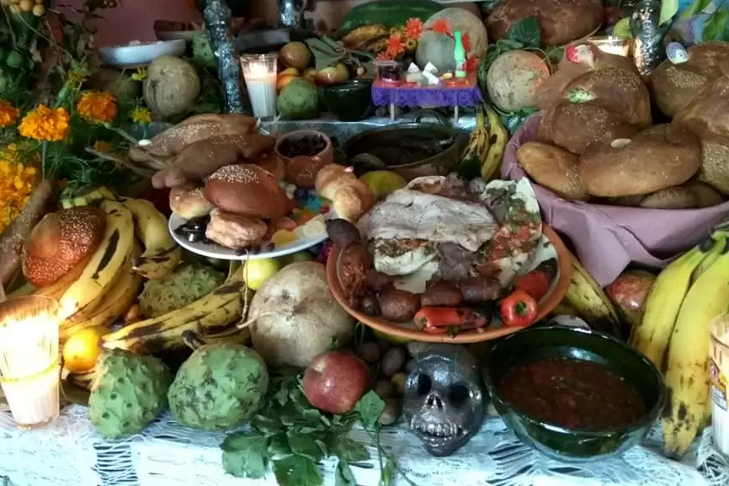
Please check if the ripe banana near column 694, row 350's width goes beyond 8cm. nope
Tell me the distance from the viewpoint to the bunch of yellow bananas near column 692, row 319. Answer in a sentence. From where the picture was taken, the bunch of yellow bananas near column 692, row 319 is about 94.7cm away.
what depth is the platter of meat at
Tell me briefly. The platter of meat is at a depth of 102.5cm.
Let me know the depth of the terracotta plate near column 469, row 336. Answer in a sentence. The camera is separated from the terracotta plate near column 469, row 336 by 93.9cm.
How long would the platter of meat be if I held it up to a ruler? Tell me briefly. At its longest, the platter of meat measures roughly 26.0cm.
